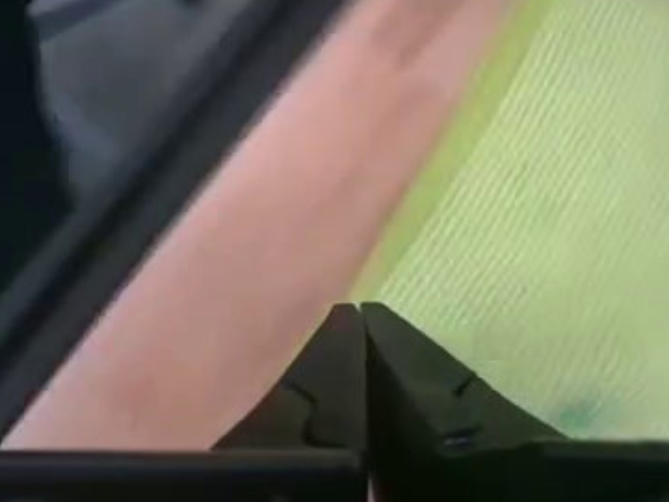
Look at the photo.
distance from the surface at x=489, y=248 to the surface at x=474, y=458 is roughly 3 inches
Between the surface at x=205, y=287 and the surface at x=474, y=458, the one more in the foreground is the surface at x=474, y=458.
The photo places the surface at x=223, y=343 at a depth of 5 inches.
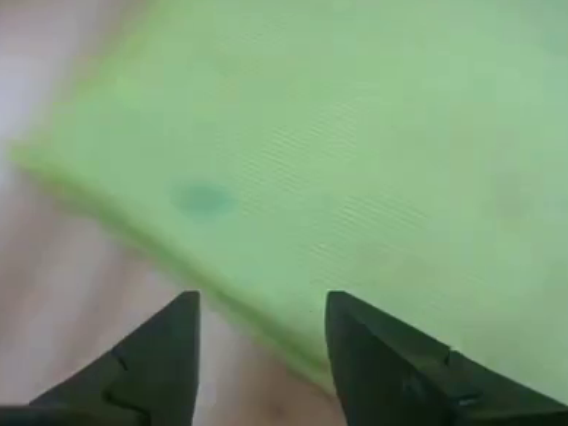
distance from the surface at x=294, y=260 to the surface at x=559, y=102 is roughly 4 inches
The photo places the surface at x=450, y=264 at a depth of 5 inches.
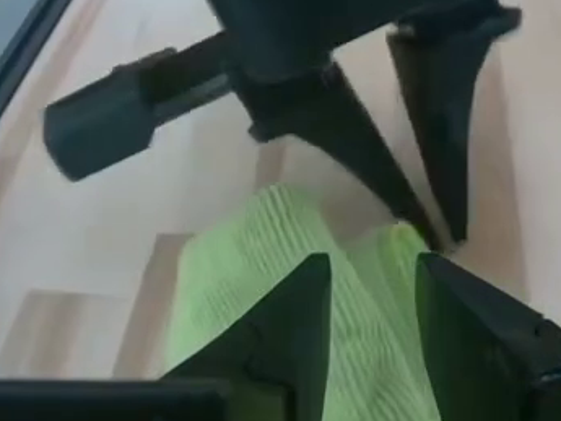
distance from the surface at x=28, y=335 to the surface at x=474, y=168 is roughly 7 inches
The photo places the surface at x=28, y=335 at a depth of 8 inches.
